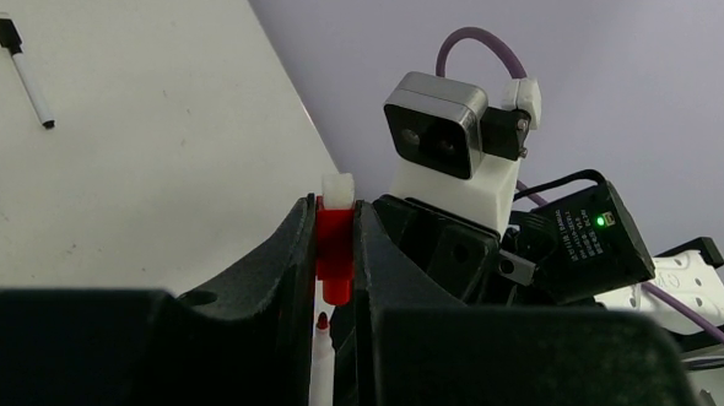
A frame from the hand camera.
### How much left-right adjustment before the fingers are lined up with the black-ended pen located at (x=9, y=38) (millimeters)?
Relative to the jaws, the side-to-side position of the black-ended pen located at (x=9, y=38) is 306 mm left.

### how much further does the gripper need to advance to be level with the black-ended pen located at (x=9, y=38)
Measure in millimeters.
The gripper's remaining advance to be level with the black-ended pen located at (x=9, y=38) is 260 mm.

